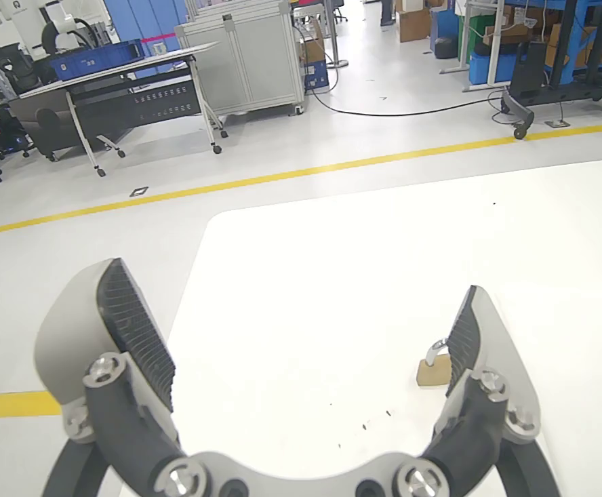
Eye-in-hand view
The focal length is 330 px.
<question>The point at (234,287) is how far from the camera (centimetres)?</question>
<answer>40.7 cm</answer>
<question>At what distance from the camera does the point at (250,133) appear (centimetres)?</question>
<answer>281.2 cm</answer>
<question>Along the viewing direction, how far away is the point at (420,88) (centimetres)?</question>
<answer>295.5 cm</answer>
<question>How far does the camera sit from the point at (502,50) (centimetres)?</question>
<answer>254.8 cm</answer>
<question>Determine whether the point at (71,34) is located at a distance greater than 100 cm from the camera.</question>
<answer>Yep</answer>
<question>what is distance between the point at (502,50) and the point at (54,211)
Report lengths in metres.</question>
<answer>3.692 m</answer>
